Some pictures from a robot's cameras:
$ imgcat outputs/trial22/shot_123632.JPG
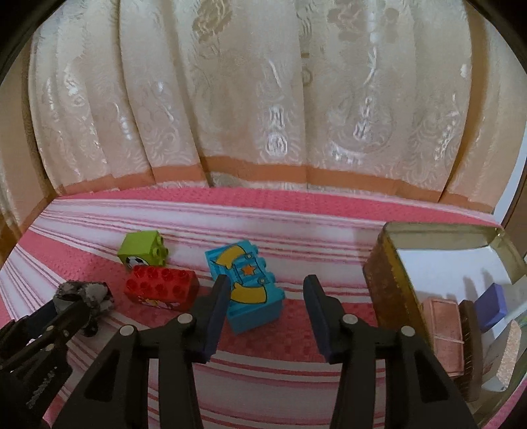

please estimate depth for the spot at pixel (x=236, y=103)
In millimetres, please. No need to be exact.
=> 223
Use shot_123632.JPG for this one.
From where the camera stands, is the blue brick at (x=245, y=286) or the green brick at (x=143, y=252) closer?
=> blue brick
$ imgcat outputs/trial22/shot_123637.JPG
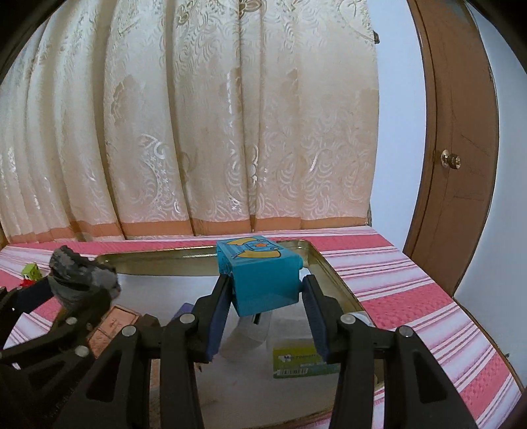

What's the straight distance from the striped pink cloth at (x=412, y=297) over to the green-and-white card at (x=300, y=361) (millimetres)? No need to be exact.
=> 204
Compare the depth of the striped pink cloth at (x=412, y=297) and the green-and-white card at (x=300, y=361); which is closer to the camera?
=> green-and-white card
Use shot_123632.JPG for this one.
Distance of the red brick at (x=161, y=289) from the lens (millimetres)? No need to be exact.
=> 143
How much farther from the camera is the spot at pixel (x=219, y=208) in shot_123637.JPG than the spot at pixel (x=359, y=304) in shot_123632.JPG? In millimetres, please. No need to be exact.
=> 201
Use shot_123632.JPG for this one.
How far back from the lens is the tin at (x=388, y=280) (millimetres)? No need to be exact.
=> 130
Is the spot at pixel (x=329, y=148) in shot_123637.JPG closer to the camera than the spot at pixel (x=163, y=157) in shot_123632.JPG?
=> nope
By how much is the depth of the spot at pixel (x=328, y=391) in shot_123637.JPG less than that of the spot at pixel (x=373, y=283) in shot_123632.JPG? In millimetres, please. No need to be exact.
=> 40
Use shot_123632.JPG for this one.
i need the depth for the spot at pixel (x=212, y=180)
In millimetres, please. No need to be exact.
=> 321
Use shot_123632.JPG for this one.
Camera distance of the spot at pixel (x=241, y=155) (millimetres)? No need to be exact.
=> 276
